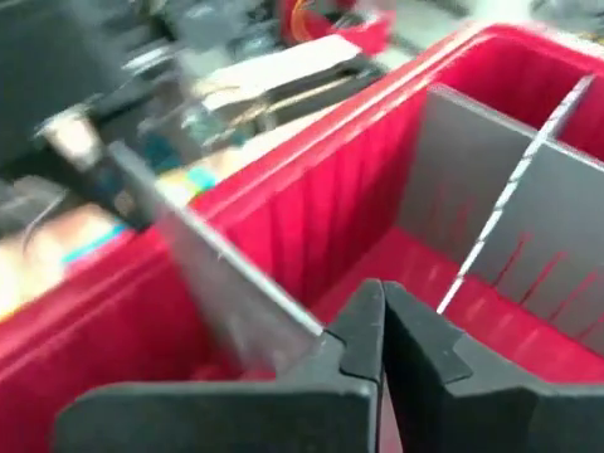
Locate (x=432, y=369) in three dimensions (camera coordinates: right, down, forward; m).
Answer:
(0.020, 0.022, 0.062)

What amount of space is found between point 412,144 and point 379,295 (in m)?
0.282

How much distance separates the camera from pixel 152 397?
0.037m

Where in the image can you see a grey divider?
[224,269]

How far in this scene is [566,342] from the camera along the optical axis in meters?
0.338

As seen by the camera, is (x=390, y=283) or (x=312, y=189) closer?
(x=390, y=283)

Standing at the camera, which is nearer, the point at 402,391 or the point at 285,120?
the point at 402,391

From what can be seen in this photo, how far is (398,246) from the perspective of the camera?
41.6 centimetres

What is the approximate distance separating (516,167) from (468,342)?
254 mm

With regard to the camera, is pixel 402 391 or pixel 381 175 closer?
pixel 402 391

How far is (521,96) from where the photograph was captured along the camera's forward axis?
36.3cm

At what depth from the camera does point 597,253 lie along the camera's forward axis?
28.4 cm

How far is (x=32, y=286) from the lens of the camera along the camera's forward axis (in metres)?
0.443

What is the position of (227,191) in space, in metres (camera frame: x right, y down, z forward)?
(-0.041, -0.019, 0.232)

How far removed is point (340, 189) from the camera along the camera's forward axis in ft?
0.990

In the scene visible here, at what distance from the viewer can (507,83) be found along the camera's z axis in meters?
0.365

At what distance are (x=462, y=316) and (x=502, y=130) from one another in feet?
0.551

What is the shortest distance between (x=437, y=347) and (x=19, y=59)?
18.7 centimetres
